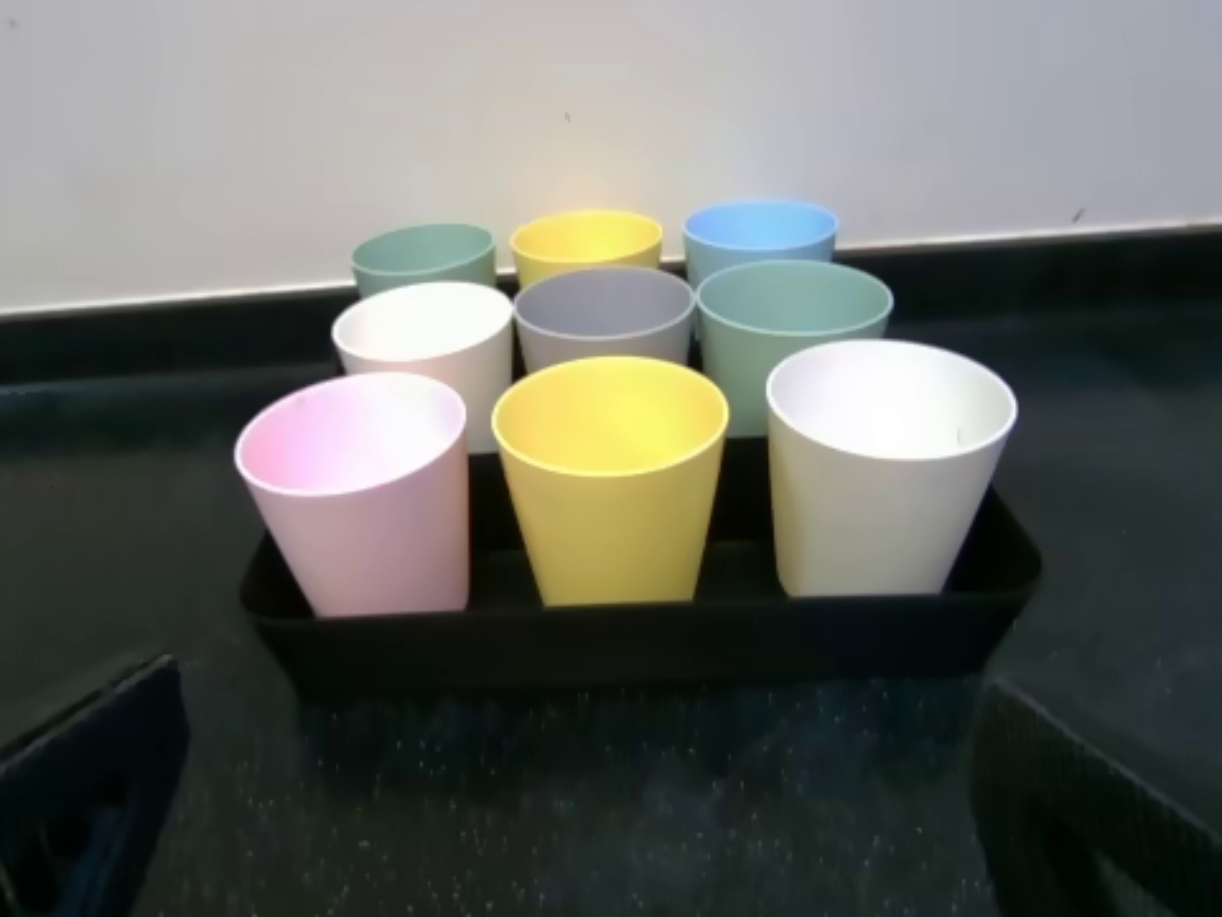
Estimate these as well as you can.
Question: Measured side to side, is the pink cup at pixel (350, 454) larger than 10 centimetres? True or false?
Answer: false

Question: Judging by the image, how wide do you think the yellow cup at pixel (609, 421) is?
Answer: Probably around 6.6 centimetres.

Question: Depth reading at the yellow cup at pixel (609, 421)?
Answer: The camera is 30.3 centimetres from the yellow cup at pixel (609, 421).

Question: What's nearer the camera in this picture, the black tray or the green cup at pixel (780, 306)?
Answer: The black tray is nearer the lens.

